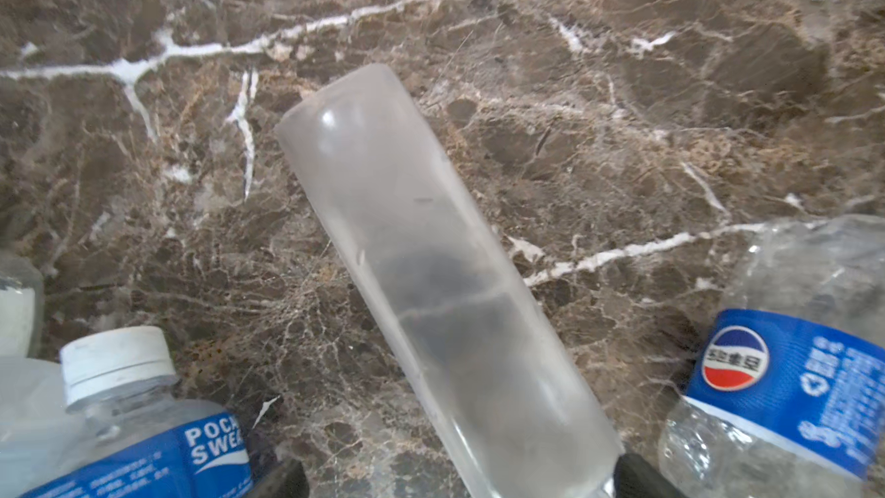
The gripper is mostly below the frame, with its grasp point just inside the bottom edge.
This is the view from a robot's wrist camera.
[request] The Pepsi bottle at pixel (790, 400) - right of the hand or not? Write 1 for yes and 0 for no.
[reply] 1
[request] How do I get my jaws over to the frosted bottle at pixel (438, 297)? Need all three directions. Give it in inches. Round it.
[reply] left by 0, up by 1, forward by 2
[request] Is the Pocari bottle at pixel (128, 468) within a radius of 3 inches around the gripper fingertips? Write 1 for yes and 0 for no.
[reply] 0
